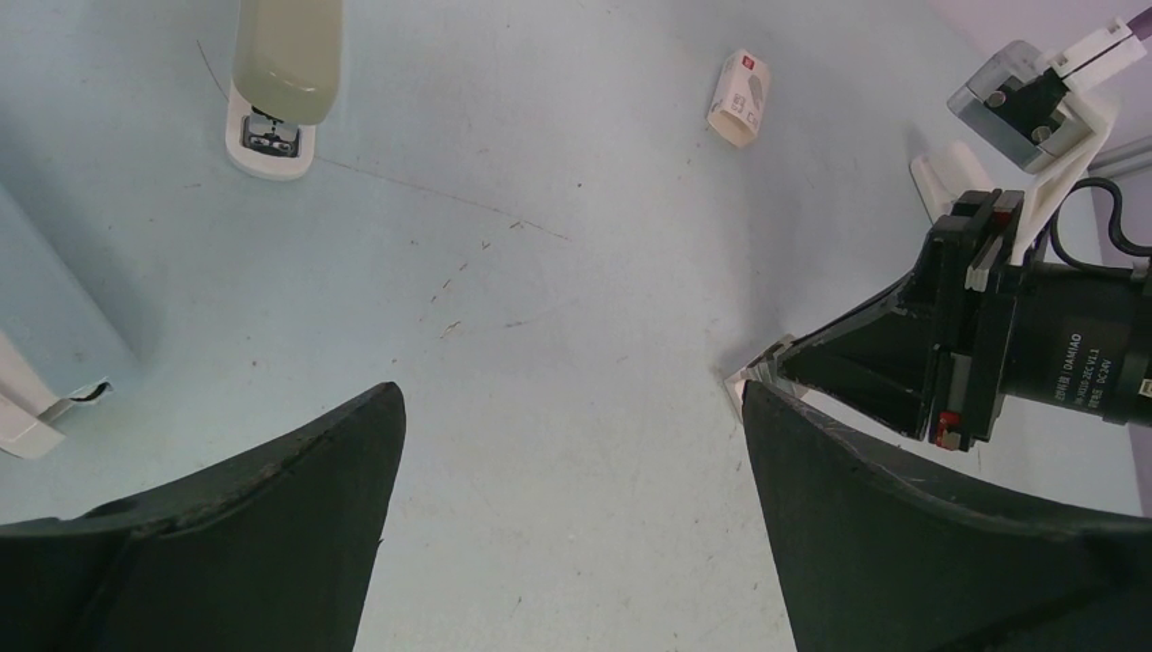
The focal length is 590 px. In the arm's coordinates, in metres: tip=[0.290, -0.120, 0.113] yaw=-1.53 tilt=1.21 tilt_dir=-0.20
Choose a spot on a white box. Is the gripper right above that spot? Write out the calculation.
White box: at (742, 88)
Spot straight below the gripper: (437, 430)
Error right in the picture ≈ 0.170 m
Error up in the picture ≈ 0.212 m
Picture right, in the arm's axes = (cos(yaw), sin(yaw)) = (cos(-1.53), sin(-1.53)) = (0.041, -0.999)
Picture up, in the arm's axes = (-sin(yaw), cos(yaw)) = (0.999, 0.041)
Move = error right * picture right + error up * picture up = 0.170 * (0.041, -0.999) + 0.212 * (0.999, 0.041) = (0.219, -0.161) m
Goal = tip + move = (0.290, -0.120) + (0.219, -0.161) = (0.509, -0.281) m
Length of the move = sqrt(0.219^2 + (-0.161)^2) = 0.272 m
Lined up (within 0.02 m)? 0.272 >= 0.02, so no
